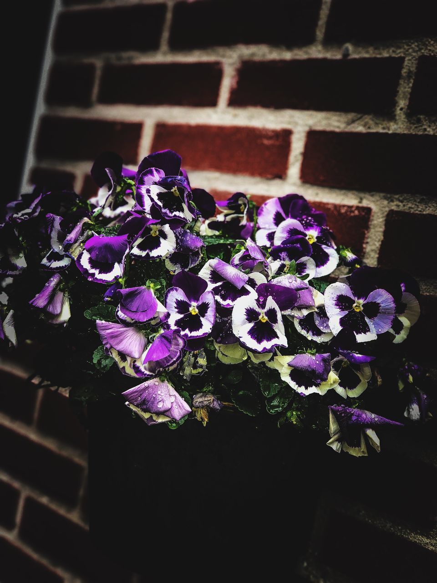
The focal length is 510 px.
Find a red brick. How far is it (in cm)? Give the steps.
Pixel: (319, 84)
Edge pixels: (234, 87), (397, 84)
Apparent span = √((397 - 234)² + (87 - 84)²) = 163 px
Actual span ≈ 20.0 cm
Depth = focal length · actual span / apparent span = 510 · 20.0 / 163 = 62.6 cm
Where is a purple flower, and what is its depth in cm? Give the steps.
Pixel: (354, 430)
Edge pixels: (329, 428), (401, 425)
Apparent span = √((401 - 329)² + (428 - 425)²) = 72 px
Actual span ≈ 6.2 cm
Depth = focal length · actual span / apparent span = 510 · 6.2 / 72 = 43.9 cm
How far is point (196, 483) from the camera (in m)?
0.464
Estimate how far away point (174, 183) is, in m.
0.437
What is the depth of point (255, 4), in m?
0.664
